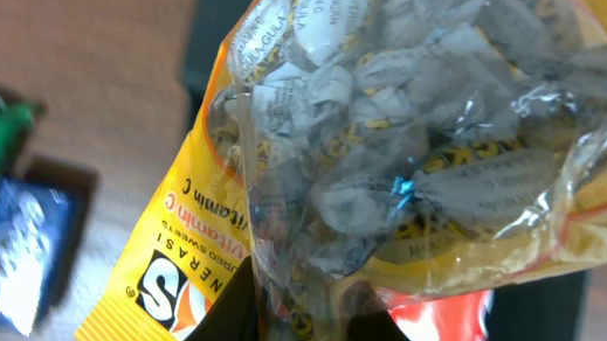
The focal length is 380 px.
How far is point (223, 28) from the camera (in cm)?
15.6
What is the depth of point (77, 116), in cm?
21.8
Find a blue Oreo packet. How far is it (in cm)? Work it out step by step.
Position in the image: (33, 209)
Edges: (0, 324), (40, 186)
Span in the image = sqrt((40 - 0)**2 + (324 - 186)**2) = 144 px
Physical span ~ 7.5 cm
Distance = focal length * physical span / span in the image = 380 * 7.5 / 144 = 19.8 cm
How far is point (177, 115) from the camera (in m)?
0.225
